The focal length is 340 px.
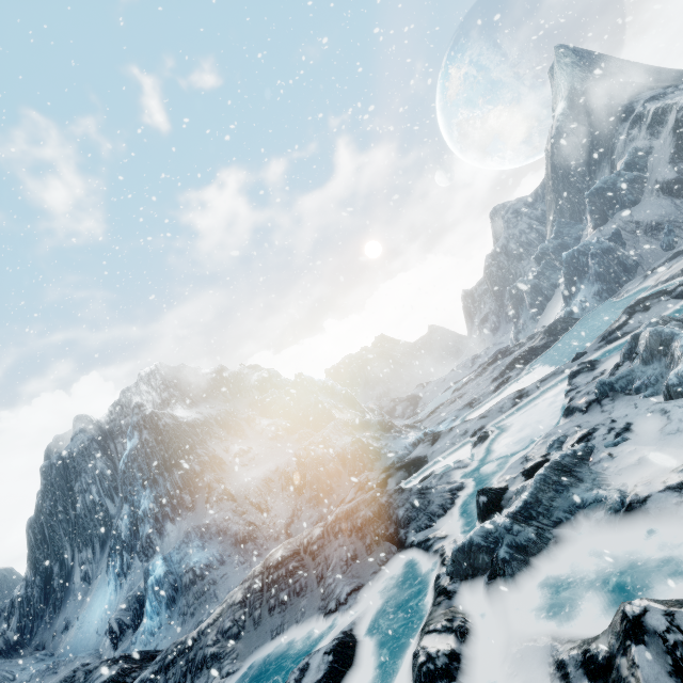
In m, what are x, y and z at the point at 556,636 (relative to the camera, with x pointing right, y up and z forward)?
(2.69, -3.69, 4.27)

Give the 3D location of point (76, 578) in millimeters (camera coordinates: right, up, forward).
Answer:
(-25505, -22837, 32844)

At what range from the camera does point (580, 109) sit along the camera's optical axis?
51.3 m

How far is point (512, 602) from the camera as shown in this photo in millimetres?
5395

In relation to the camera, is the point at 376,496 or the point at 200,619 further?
the point at 200,619

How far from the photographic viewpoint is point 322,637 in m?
8.55

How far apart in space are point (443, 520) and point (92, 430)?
5022 centimetres

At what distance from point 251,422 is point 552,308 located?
4071 centimetres

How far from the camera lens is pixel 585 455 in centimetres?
748

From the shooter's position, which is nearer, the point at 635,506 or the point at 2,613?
the point at 635,506

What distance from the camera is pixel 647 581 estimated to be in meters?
4.47

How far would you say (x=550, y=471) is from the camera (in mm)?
7199

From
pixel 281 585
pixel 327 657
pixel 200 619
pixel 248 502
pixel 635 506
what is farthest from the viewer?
pixel 248 502

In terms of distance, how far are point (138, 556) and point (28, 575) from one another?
17717 millimetres

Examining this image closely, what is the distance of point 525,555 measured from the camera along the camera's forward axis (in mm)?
5875

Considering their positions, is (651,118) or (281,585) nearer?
(281,585)

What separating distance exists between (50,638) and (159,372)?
96.4 ft

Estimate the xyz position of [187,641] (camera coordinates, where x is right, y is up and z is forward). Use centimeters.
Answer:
(-513, -999, 1135)

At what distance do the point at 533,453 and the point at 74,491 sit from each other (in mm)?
47902

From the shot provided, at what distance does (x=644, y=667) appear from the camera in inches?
118

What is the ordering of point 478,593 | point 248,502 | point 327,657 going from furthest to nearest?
1. point 248,502
2. point 327,657
3. point 478,593

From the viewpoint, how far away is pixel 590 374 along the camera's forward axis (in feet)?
43.5

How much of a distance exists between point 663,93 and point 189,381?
69225mm
